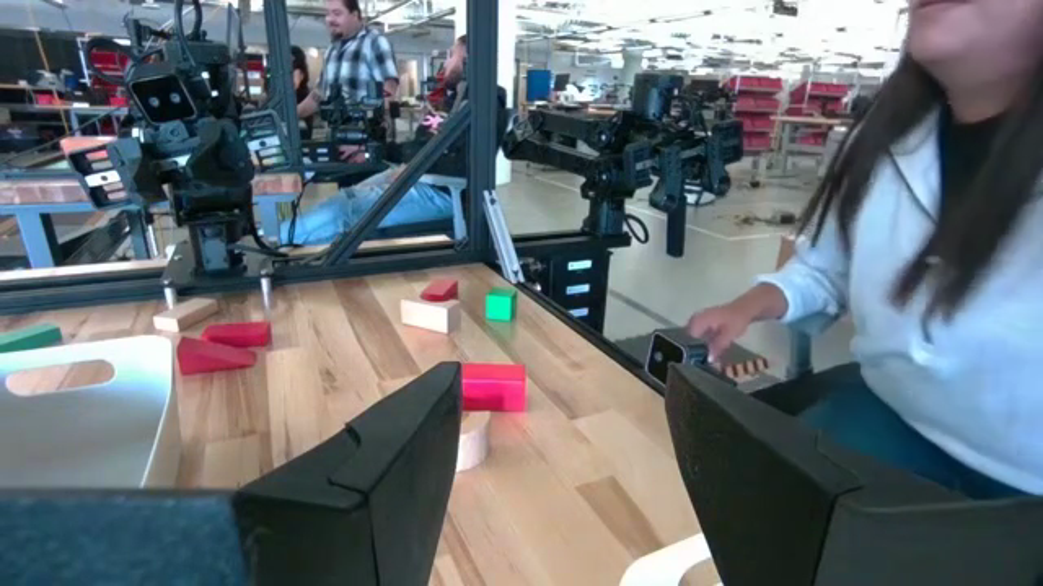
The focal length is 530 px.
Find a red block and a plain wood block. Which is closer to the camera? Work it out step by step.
Red block: at (494, 381), depth ≈ 44.0 cm
Plain wood block: at (193, 310), depth ≈ 59.4 cm
Compare the depths: 44.0 < 59.4
Closer: red block
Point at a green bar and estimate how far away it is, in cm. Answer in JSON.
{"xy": [38, 336], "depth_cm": 52.9}
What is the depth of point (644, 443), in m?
0.410
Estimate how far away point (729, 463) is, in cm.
8.3
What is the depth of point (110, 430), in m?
0.376
